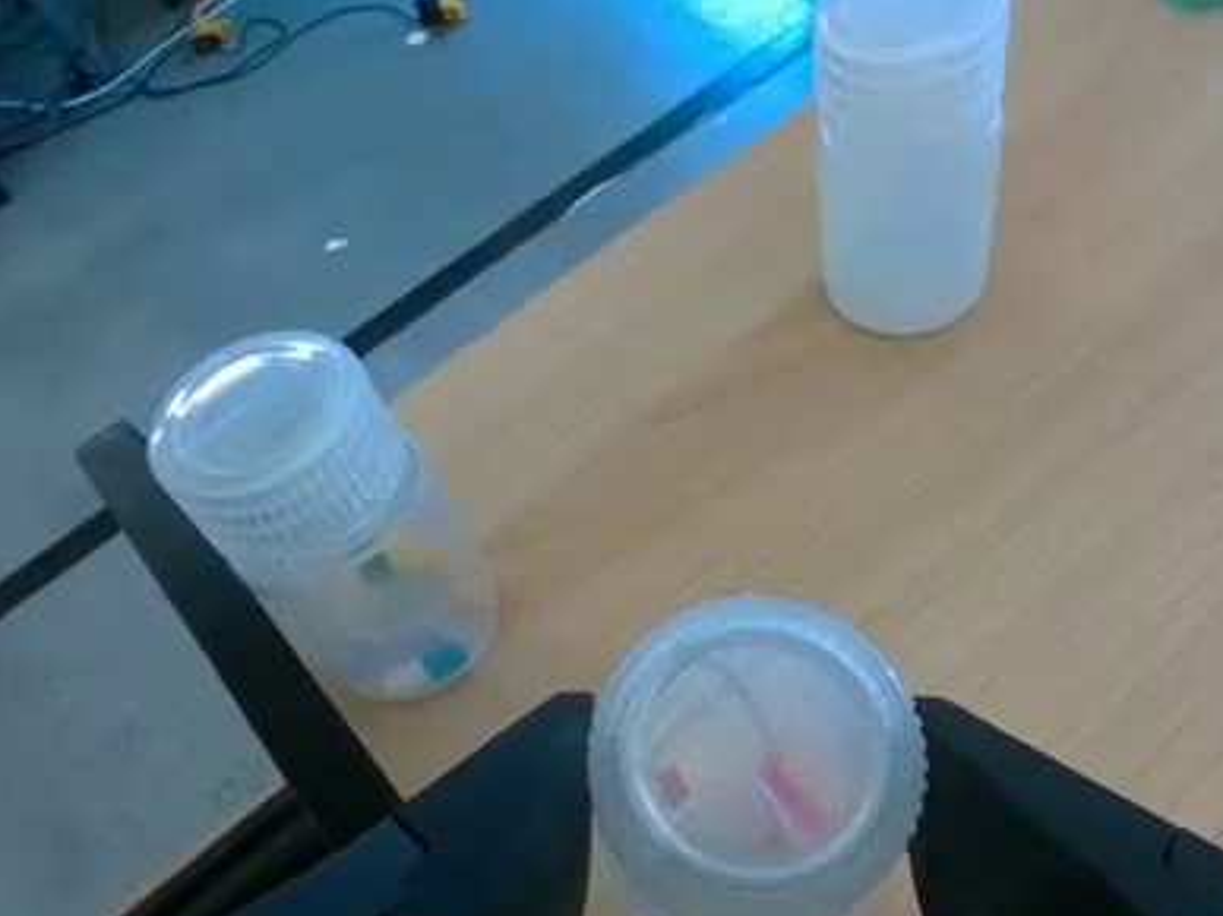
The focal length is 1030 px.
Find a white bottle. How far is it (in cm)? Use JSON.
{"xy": [908, 45], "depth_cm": 16.4}
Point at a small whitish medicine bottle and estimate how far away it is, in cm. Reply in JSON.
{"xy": [289, 465], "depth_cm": 13.9}
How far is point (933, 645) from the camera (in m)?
0.17
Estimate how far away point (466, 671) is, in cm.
18.2
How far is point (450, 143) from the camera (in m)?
2.00
